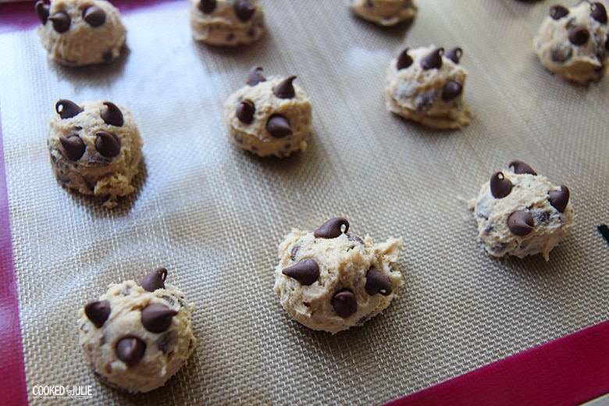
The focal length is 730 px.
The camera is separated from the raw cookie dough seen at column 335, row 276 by two hundred thirty-five millimetres.
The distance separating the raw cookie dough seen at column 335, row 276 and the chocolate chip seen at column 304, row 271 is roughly ten millimetres.
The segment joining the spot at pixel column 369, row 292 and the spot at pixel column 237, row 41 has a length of one hundred thirty-three millimetres.
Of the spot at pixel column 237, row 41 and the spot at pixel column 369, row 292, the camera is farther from the spot at pixel column 237, row 41.
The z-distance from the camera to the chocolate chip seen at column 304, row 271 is two hundred thirty-six millimetres.
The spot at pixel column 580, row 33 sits two hundred ninety-eight millimetres from the camera.
